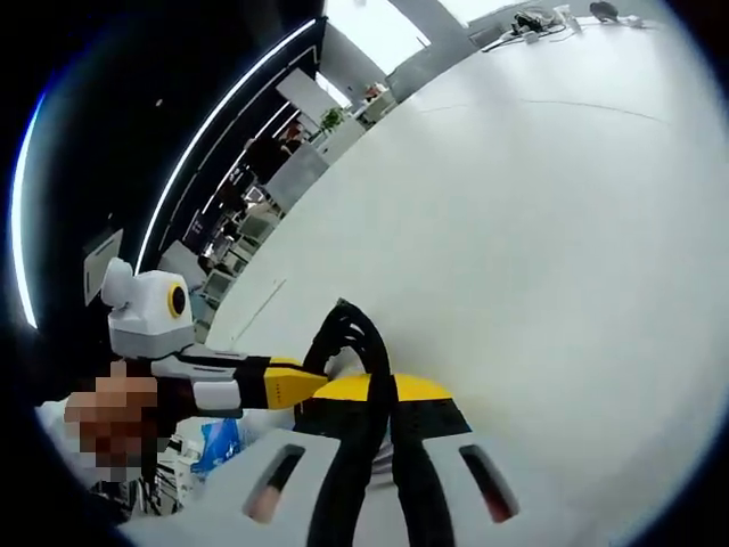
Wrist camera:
quick check: the point at x=526, y=293 or the bright light strip at x=212, y=119 closer to cam? The point at x=526, y=293
Estimate depth: the potted plant at x=332, y=119. About 299 cm
Order the point at x=327, y=115 and the point at x=436, y=341 by distance to the camera: which is closest? The point at x=436, y=341
how far away is the point at x=350, y=101 from the camera in this shot About 495 cm
Please determine whether the point at x=267, y=109 is closer to the camera than the point at x=291, y=424. No
